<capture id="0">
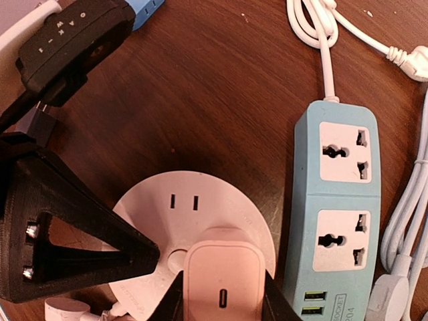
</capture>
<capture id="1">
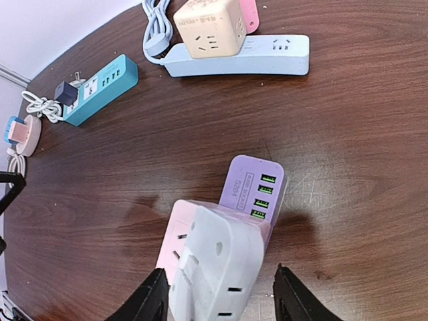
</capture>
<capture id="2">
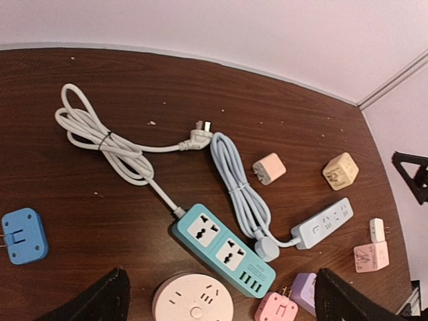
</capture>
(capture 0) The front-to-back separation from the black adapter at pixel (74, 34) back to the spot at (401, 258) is 40 millimetres.
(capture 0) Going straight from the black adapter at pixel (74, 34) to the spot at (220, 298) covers 108 millimetres.
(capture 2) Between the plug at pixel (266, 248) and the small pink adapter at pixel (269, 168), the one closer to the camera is the plug.
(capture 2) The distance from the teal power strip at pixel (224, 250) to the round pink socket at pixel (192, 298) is 75 millimetres.
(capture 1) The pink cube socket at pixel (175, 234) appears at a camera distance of 140 millimetres.
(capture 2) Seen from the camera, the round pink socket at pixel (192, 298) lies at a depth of 240 millimetres.
